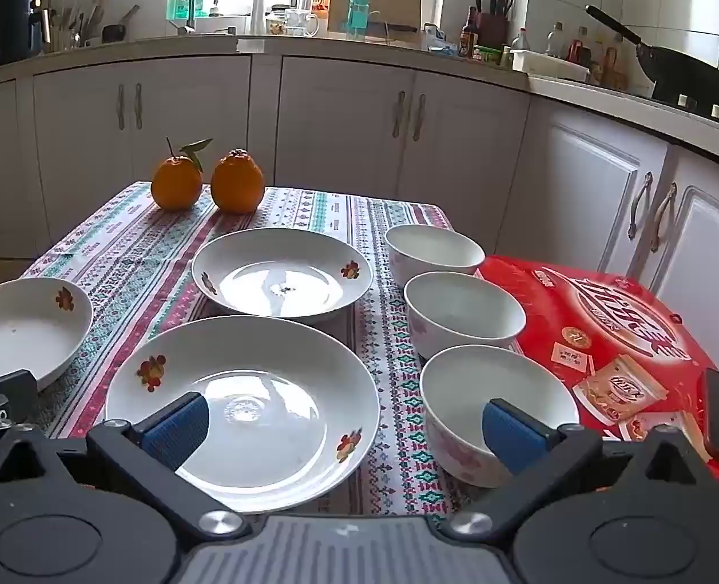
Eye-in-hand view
As for pixel <163, 27> and pixel <114, 453>, the farther away is pixel <163, 27>.
Between pixel <387, 19> and pixel <66, 62>, the lens is nearest to pixel <66, 62>.
Straight-line distance, pixel <516, 99> to pixel <114, 453>: 135.5 centimeters.
In camera coordinates, pixel <516, 99> has a depth of 114.9 centimeters.
Of pixel <229, 79> and pixel <663, 119>, the one nearer the lens is pixel <663, 119>.
